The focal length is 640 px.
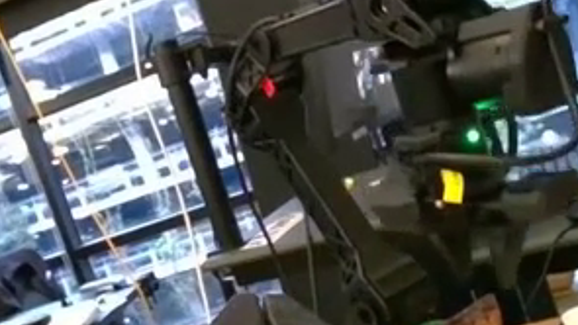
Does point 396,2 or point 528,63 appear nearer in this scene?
point 528,63

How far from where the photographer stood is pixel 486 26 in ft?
1.614

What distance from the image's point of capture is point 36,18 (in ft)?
10.856

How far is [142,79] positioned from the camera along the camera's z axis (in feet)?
11.023

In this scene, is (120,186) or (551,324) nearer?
(551,324)

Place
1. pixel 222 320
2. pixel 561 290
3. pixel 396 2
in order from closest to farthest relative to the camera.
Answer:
pixel 222 320, pixel 396 2, pixel 561 290

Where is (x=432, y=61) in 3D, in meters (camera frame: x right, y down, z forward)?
(0.106, -0.076, 0.520)

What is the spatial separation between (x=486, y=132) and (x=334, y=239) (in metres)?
0.212

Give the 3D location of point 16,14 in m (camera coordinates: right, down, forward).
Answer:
(-1.473, -0.807, 3.302)

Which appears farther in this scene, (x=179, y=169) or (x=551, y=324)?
(x=179, y=169)

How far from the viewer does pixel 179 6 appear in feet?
11.008

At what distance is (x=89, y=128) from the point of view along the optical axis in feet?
11.015

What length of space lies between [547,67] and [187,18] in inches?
120.17

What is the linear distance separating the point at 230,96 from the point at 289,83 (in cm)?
6.7

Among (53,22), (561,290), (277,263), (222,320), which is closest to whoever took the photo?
(222,320)

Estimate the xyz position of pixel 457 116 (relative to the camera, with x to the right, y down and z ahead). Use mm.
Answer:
(127, -35, 525)

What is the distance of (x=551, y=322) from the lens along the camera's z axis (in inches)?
32.24

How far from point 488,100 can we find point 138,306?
2.227 metres

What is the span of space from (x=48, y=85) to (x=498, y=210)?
322.0 cm

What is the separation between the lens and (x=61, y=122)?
10.981 feet

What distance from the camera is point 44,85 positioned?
3.339m

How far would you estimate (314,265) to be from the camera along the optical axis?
1.029 m

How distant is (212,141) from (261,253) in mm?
235
